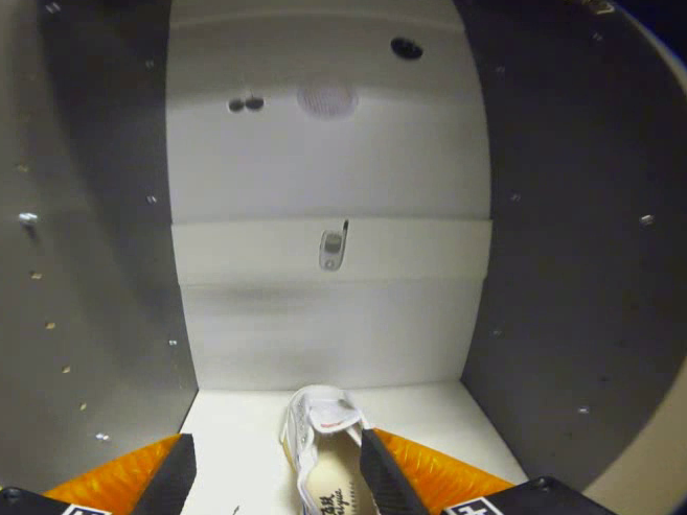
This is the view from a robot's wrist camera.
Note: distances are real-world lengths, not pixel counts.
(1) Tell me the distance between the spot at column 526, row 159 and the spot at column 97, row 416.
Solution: 0.427 metres
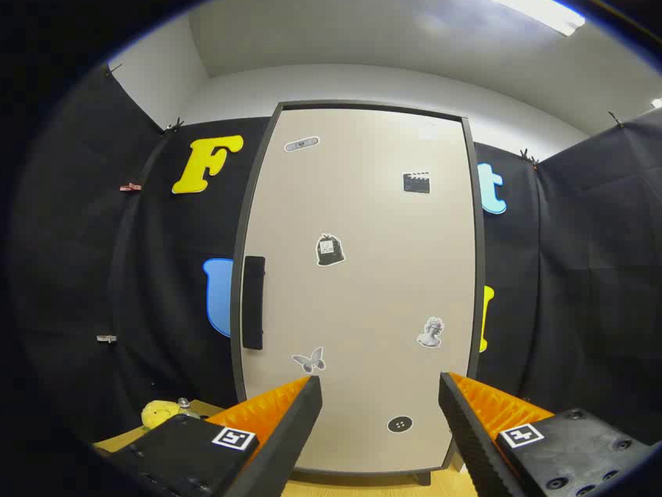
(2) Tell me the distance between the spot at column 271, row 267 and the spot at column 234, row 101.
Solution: 1.301 metres
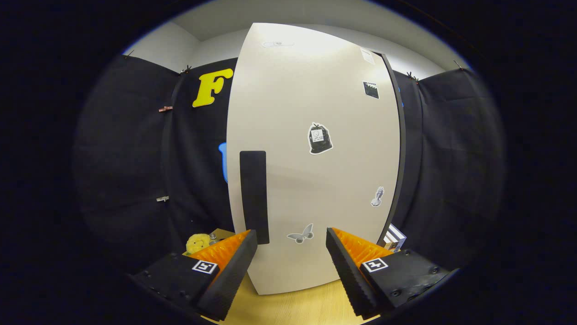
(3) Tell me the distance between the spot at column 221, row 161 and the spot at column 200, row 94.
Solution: 0.571 metres
